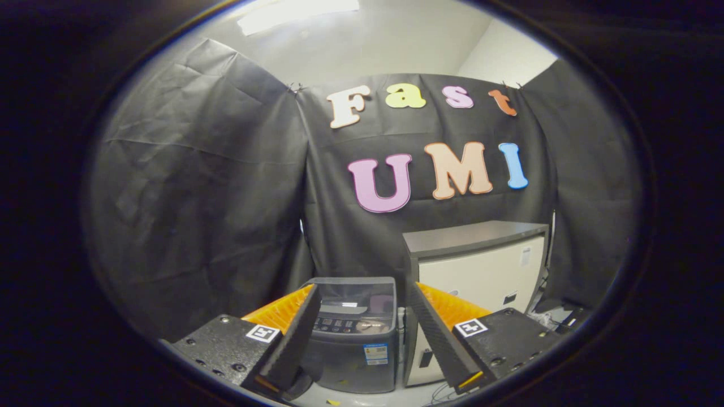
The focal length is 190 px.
Depth ordering question: the point at x=481, y=316 in front of the washing machine at x=353, y=333 relative to the camera? Answer yes or no.
Yes.
Am I right that the white cabinet at x=481, y=277 is closer to the camera than the point at x=399, y=141, or not? Answer yes or no.
Yes.
Check which of the point at x=486, y=322 and the point at x=426, y=264 is farther from the camera. Answer in a sentence.
The point at x=426, y=264 is deeper.
Let me check the distance from the point at x=444, y=338 to the washing machine at x=353, y=333. Tell me briefly.
Straight line: 0.396 m.
